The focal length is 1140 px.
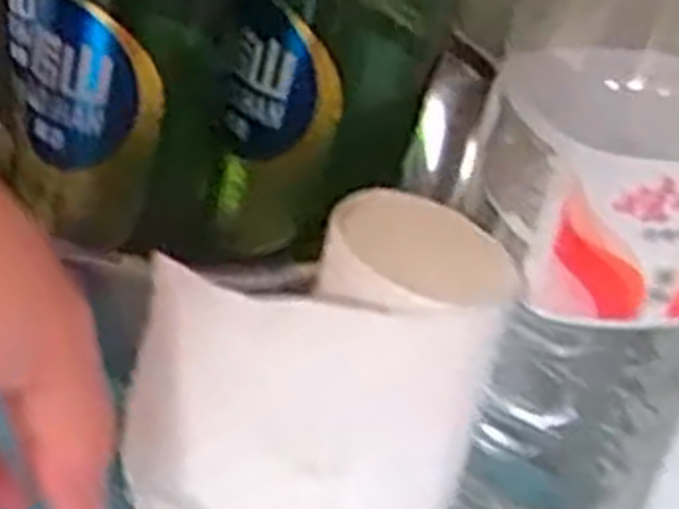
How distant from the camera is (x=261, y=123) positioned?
37.4 centimetres

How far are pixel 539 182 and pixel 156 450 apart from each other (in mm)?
118

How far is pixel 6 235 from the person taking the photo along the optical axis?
23.7cm

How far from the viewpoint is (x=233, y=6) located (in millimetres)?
360

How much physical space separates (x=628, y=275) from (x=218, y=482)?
11.5 centimetres

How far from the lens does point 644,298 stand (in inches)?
11.30

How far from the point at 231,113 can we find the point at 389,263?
123mm

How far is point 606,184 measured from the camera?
0.27 meters

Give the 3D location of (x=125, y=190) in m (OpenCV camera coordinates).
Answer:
(-0.073, -0.022, 0.378)

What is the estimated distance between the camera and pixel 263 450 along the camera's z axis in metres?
0.29

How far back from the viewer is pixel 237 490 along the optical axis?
29.7cm

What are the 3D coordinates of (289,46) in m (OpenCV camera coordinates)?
(-0.017, -0.066, 0.359)

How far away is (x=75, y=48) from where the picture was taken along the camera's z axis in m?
0.34

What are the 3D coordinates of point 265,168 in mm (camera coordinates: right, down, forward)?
(-26, -30, 391)

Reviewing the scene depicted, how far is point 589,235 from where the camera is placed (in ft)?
0.91

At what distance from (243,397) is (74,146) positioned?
118mm

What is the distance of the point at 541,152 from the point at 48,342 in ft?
0.41

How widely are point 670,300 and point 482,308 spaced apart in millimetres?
50
